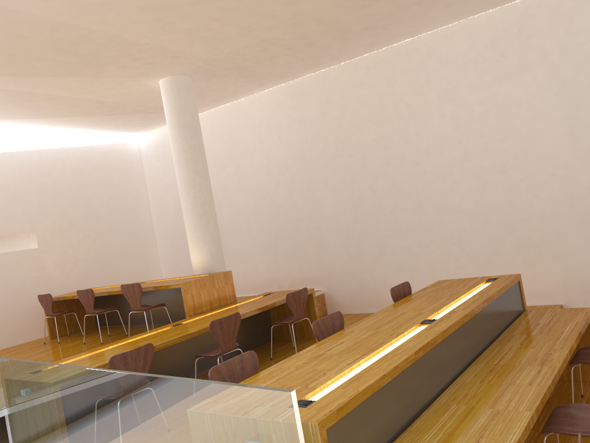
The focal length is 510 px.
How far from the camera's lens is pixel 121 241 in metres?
9.20

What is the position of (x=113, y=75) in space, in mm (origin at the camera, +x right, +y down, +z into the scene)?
(-2208, -1773, 6226)

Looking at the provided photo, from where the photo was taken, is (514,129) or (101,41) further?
(514,129)

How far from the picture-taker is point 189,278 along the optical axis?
6.01 meters

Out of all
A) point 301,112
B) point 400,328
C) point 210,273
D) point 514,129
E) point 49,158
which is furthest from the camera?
point 49,158

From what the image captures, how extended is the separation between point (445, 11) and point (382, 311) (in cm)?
360

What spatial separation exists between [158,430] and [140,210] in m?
7.51

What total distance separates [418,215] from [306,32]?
8.63 feet

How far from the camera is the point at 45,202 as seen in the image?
821cm

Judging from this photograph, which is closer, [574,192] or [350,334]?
[350,334]

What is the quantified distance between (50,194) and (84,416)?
6097 millimetres

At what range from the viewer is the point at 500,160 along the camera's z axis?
5.86 metres

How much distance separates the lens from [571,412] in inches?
113

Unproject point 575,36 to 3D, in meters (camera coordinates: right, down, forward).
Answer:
(2.91, -1.91, 5.29)

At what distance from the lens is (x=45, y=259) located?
26.5 feet

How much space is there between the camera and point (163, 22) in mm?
5063

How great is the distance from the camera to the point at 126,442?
2.77 m

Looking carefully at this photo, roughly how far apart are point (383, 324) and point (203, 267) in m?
3.51

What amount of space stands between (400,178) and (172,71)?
3194 mm

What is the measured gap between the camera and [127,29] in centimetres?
512

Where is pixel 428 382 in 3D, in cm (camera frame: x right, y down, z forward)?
(74, 89, 281)

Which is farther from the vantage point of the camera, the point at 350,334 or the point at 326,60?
the point at 326,60

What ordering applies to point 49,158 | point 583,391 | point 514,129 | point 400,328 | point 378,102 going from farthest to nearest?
point 49,158, point 378,102, point 514,129, point 583,391, point 400,328
